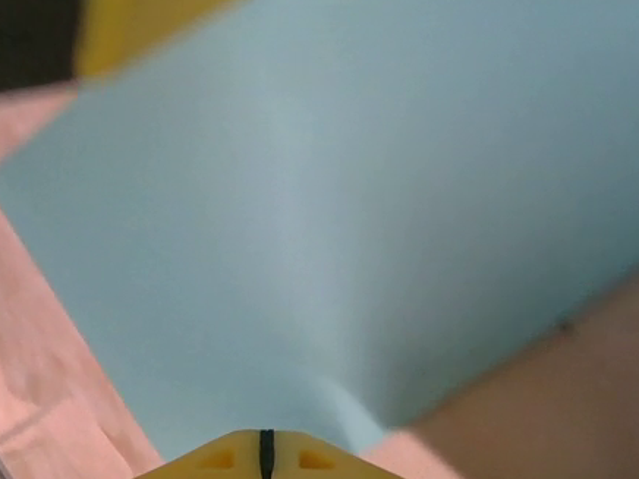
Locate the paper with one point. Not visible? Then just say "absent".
383,179

